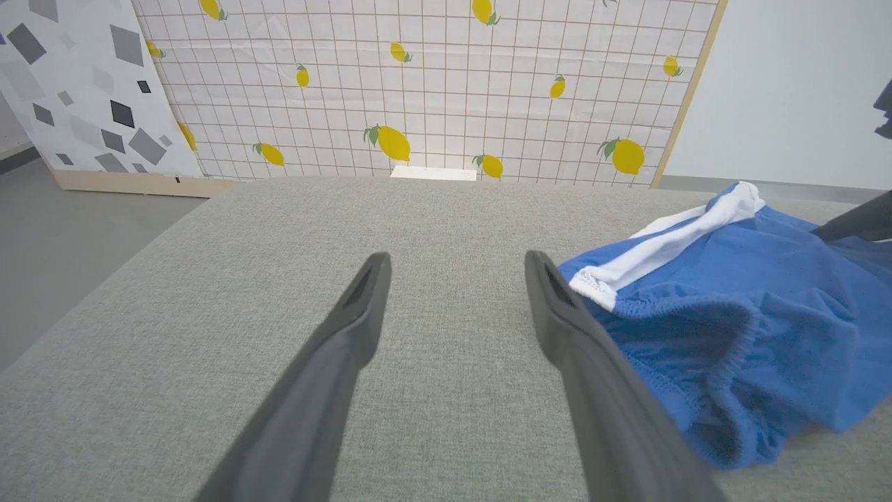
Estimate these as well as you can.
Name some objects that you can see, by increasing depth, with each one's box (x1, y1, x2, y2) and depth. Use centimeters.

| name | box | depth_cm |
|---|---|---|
| blue cloth garment | [560, 182, 892, 469] | 13.1 |
| lemon print backdrop board | [134, 0, 723, 188] | 76.6 |

